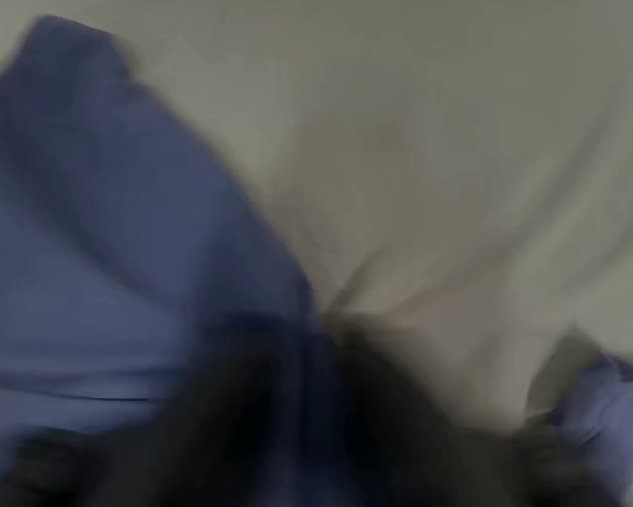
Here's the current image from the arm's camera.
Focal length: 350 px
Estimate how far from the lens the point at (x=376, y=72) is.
Approx. 13.9 cm
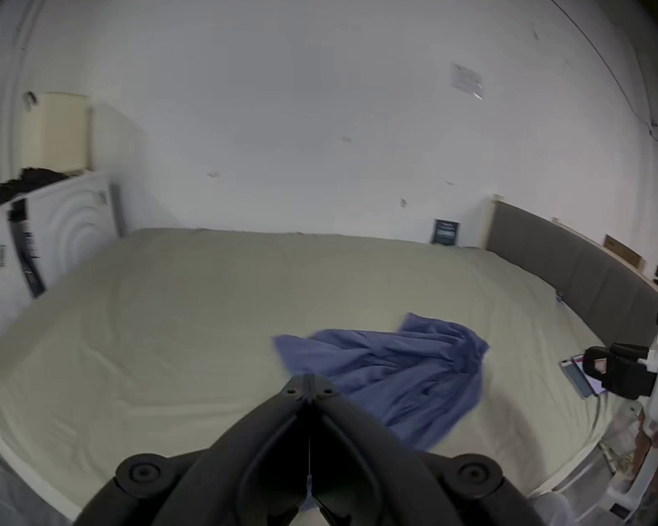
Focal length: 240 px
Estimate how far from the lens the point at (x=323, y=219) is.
Approx. 119.1 cm
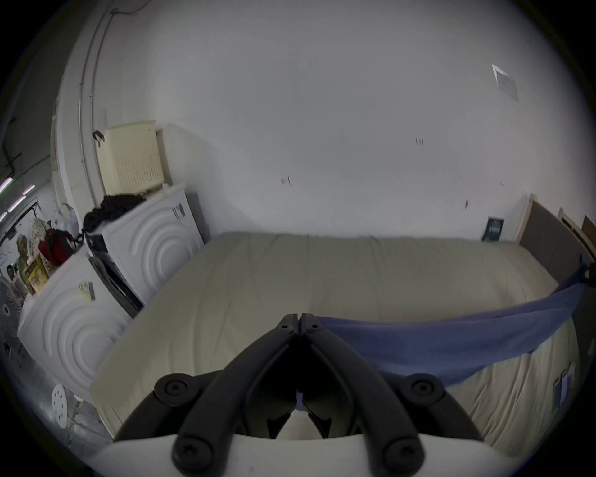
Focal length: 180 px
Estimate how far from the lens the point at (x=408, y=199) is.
Approx. 73.7 cm
